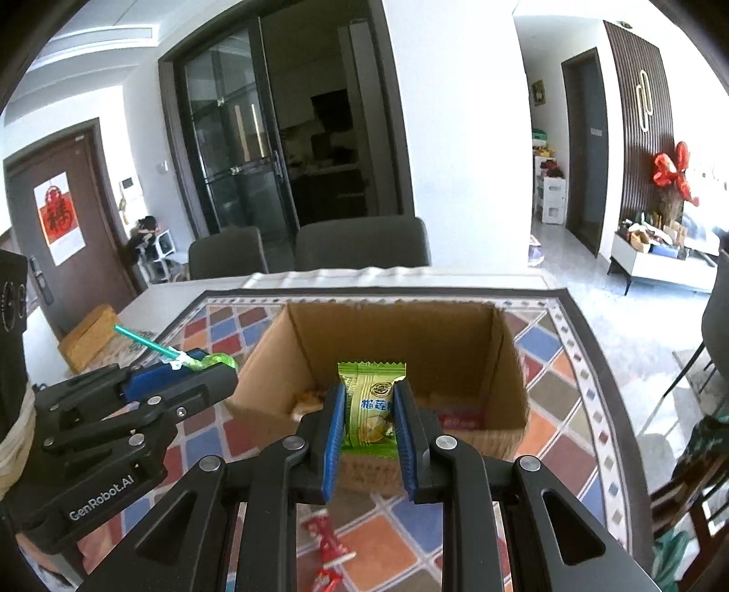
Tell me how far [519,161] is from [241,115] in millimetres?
1587

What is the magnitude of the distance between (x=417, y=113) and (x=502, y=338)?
122.7 centimetres

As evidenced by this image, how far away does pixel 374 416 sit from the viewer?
0.348ft

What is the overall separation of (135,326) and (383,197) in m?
1.379

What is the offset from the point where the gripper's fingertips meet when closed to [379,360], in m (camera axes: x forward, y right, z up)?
(0.199, 0.012, -0.019)

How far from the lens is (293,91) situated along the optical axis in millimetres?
2604

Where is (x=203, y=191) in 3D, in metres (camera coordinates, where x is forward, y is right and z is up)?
(1.607, -1.171, 0.871)

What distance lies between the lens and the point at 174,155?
138.1 centimetres

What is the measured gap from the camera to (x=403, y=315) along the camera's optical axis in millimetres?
285

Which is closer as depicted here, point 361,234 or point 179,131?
point 361,234

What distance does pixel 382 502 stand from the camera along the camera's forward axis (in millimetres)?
250

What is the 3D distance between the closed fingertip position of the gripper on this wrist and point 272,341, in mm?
184

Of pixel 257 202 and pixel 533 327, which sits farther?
pixel 257 202

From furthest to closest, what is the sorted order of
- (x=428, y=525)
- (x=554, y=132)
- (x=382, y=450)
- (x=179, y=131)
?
(x=554, y=132) > (x=179, y=131) > (x=428, y=525) > (x=382, y=450)

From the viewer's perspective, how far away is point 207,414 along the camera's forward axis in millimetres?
377

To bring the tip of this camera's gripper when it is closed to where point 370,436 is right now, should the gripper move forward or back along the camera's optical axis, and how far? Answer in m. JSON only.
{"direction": "back", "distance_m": 0.024}

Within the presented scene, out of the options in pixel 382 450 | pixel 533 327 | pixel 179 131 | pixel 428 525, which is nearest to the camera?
pixel 382 450

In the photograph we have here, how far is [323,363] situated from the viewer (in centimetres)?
35.2

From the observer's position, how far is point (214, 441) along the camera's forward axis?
33.4cm

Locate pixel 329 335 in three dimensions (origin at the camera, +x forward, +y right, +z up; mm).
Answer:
(323, -45, -25)

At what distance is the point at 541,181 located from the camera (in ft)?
8.899

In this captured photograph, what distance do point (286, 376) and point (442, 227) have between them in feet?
4.072

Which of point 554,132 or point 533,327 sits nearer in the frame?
point 533,327

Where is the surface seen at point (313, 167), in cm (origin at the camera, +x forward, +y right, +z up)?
(320.8, -70.2, 186.8)

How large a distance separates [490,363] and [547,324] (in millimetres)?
249

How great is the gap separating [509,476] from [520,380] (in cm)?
13.8

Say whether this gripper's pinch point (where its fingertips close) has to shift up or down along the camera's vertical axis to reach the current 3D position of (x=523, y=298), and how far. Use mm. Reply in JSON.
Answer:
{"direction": "up", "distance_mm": 68}
